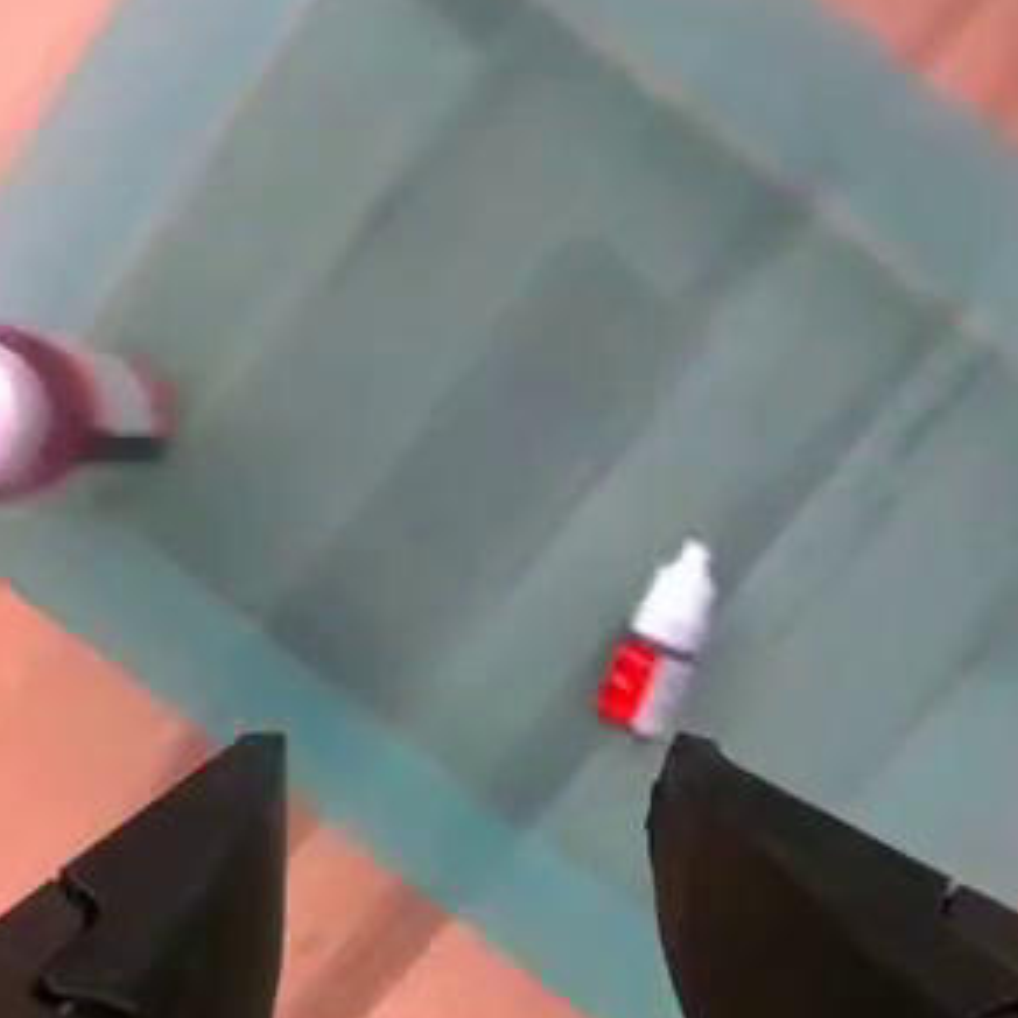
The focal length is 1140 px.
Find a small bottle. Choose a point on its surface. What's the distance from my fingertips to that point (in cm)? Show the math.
Where the fingertips would meet: pixel (488, 800), depth ≈ 11.0 cm
Small bottle: pixel (659, 655), depth ≈ 27.0 cm
Ahead = object depth - fingertip depth = 27.0 - 11.0 = 16.0 cm
Right of the fingertips ≈ 5.6 cm
Down from the fingertips ≈ -0.6 cm
Straight-line distance = sqrt(ahead^2 + right^2 + down^2) = sqrt(16.0^2 + 5.6^2 + (-0.6)^2) = 17.0 cm
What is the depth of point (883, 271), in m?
0.27
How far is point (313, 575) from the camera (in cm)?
29.6
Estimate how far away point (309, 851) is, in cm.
30.5
